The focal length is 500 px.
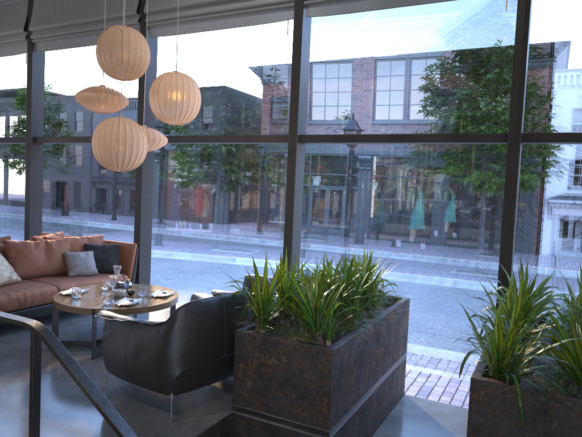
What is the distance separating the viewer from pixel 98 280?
5580 mm

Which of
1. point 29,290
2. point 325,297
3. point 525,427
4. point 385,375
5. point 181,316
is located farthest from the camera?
point 29,290

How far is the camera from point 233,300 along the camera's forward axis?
11.5 ft

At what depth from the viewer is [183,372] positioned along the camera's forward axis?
3.17 meters

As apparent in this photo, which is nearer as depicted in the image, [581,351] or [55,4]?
[581,351]

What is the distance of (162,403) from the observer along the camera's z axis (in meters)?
3.40

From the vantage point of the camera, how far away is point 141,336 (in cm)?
324

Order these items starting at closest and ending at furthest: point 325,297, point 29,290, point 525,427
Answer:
point 525,427, point 325,297, point 29,290

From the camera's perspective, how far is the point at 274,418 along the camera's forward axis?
320 cm

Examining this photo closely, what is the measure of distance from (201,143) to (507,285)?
3.53 metres

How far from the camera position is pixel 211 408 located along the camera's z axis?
3351 mm

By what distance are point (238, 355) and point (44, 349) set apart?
6.87 ft

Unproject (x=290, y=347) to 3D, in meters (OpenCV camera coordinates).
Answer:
(0.00, 0.80, 3.13)

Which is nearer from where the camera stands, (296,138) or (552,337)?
(552,337)

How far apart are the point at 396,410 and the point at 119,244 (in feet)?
12.3

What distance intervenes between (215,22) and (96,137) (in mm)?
2122

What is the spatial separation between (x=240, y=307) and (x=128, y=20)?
4227mm

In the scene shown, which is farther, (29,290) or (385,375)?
(29,290)

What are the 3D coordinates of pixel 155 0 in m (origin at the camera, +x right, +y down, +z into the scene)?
(-1.57, -2.52, 5.85)

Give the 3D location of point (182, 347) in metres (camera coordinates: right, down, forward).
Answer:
(-0.68, 0.81, 3.17)

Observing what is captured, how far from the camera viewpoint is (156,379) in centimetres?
316

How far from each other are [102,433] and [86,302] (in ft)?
5.33

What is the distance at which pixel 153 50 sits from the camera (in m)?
6.09
